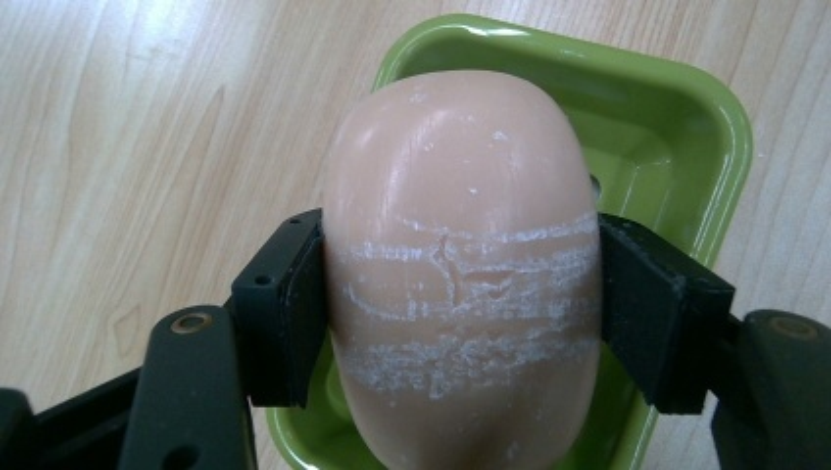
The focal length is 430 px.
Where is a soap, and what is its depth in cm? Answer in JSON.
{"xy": [461, 265], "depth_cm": 6.7}
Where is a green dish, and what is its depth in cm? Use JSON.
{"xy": [720, 126], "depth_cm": 9.5}
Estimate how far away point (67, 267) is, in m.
0.172
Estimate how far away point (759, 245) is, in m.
0.121
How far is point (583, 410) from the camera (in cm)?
8.4
